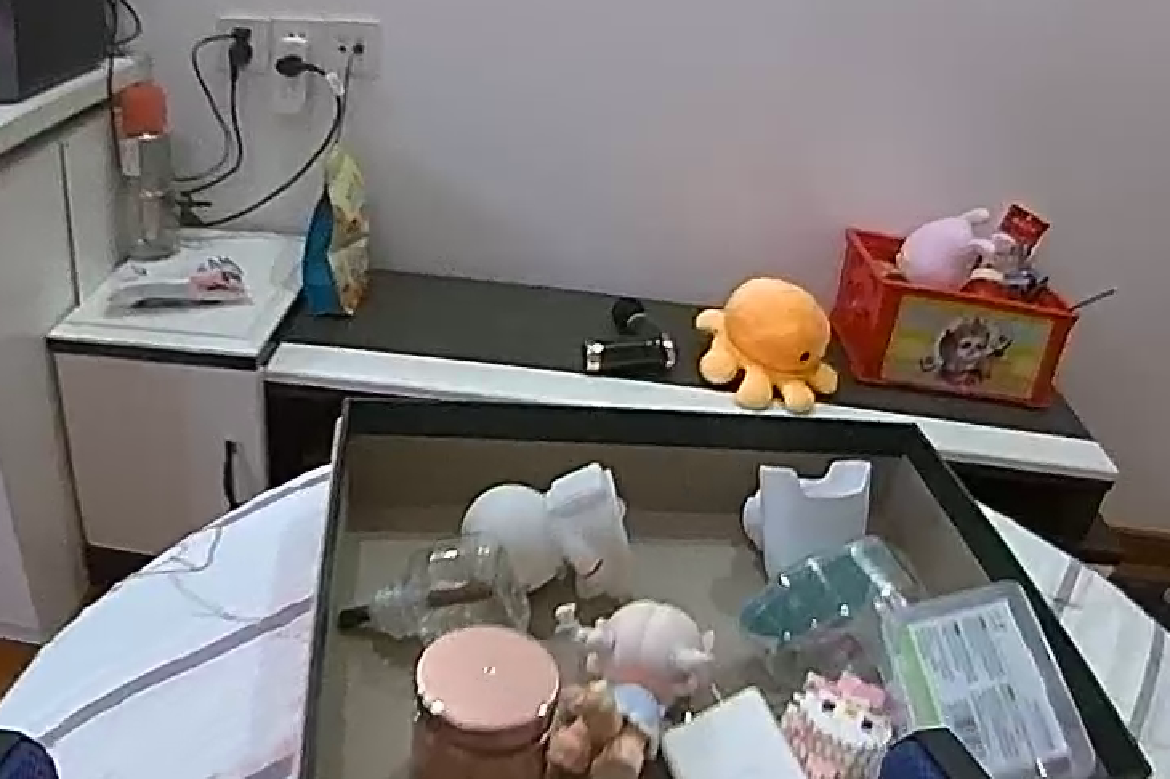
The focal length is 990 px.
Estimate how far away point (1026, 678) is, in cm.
29.1
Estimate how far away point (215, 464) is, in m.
1.303
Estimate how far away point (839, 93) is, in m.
1.324
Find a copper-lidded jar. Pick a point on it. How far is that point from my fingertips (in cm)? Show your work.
Where the fingertips would meet: at (457, 709), depth: about 13.1 cm
Copper-lidded jar: at (486, 688), depth: about 29.6 cm
Ahead = object depth - fingertip depth = 29.6 - 13.1 = 16.5 cm
Right of the fingertips: about 0.8 cm
Down from the fingertips: about 3.7 cm
Distance = sqrt(ahead^2 + right^2 + down^2) = sqrt(16.5^2 + 0.8^2 + 3.7^2) = 16.9 cm
